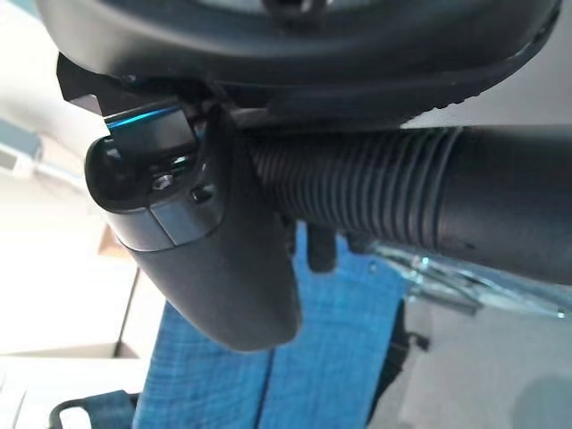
Input: If I'm looking through this camera, how far away is the spot at pixel (263, 309)?
[a] 8.9 cm [b] 4.2 cm
Output: a
Input: Which one is farther, camera-wise: the spot at pixel (248, 269) or the spot at pixel (533, 236)?
[a] the spot at pixel (533, 236) [b] the spot at pixel (248, 269)
Output: b
Input: How far into the scene is the spot at pixel (84, 89), counting from the camera?
[a] 2.7 cm [b] 9.3 cm [c] 6.1 cm [d] 4.0 cm
Output: c
Input: How far back from the lens is the spot at pixel (450, 231)?
[a] 26.6 cm [b] 10.0 cm [c] 6.1 cm [d] 16.3 cm
Output: c
Input: how far away is the spot at pixel (199, 23) from the camera in this shot
[a] 8.4 cm [b] 2.5 cm [c] 4.6 cm [d] 15.3 cm
Output: c
Input: How far into the scene is the spot at pixel (135, 112), counting from the camera?
[a] 6.0 cm [b] 9.4 cm
Output: a
Input: Quick check: how far is the spot at pixel (84, 89) from the spot at pixel (533, 236)?
[a] 10.0 cm [b] 20.3 cm
Output: a
